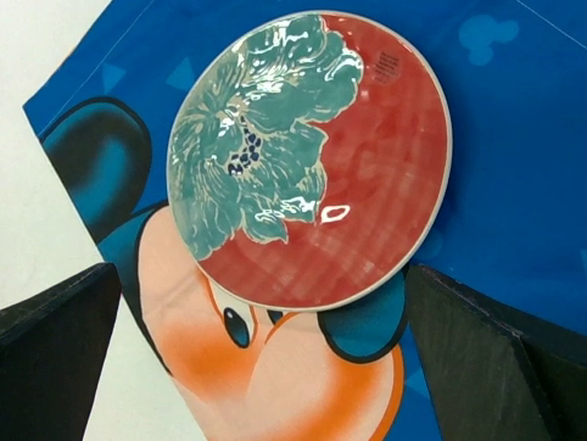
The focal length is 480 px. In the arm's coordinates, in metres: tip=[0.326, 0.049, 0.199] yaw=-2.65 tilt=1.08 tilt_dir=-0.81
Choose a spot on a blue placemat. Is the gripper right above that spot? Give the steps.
Blue placemat: pixel (532, 29)
Spot straight below the gripper: (383, 279)
Offset right in the picture ≈ 0.096 m
Offset up in the picture ≈ 0.155 m
Picture right, in the arm's axes = (cos(yaw), sin(yaw)) = (cos(-2.65), sin(-2.65)) = (-0.882, -0.472)
Picture up, in the arm's axes = (-sin(yaw), cos(yaw)) = (0.472, -0.882)
Move = offset right × picture right + offset up × picture up = 0.096 × (-0.882, -0.472) + 0.155 × (0.472, -0.882) = (-0.012, -0.182) m
New position = tip + move = (0.326, 0.049) + (-0.012, -0.182) = (0.314, -0.133) m
Length of the move = √((-0.012)² + (-0.182)²) = 0.182 m
Lined up (within 0.02 m)? 0.182 ≥ 0.02, so no
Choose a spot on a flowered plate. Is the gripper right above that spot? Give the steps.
Flowered plate: pixel (309, 146)
Spot straight below the gripper: (383, 279)
Offset right in the picture ≈ -0.053 m
Offset up in the picture ≈ 0.095 m
Picture right, in the arm's axes = (cos(yaw), sin(yaw)) = (cos(-2.65), sin(-2.65)) = (-0.882, -0.472)
Picture up, in the arm's axes = (-sin(yaw), cos(yaw)) = (0.472, -0.882)
Move = offset right × picture right + offset up × picture up = -0.053 × (-0.882, -0.472) + 0.095 × (0.472, -0.882) = (0.092, -0.059) m
New position = tip + move = (0.326, 0.049) + (0.092, -0.059) = (0.418, -0.010) m
Length of the move = √(0.092² + (-0.059)²) = 0.109 m
Lined up (within 0.02 m)? 0.109 ≥ 0.02, so no
